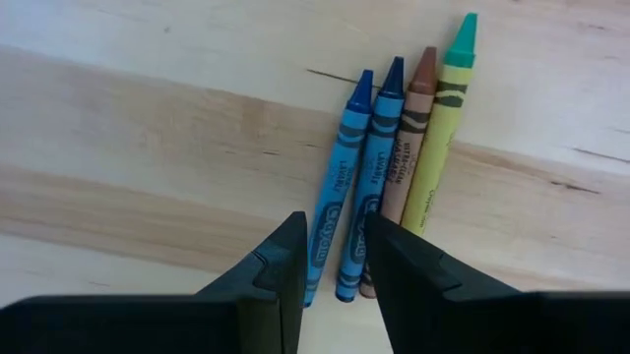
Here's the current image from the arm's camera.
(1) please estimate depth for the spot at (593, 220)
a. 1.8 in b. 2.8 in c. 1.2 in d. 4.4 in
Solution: d
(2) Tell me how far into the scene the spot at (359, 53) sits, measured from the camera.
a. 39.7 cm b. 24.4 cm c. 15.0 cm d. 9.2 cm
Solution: d
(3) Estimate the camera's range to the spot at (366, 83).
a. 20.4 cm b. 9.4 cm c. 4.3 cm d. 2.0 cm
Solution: b
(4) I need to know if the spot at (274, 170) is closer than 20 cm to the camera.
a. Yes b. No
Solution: a
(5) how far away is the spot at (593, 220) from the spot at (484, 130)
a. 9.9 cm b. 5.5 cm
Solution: b
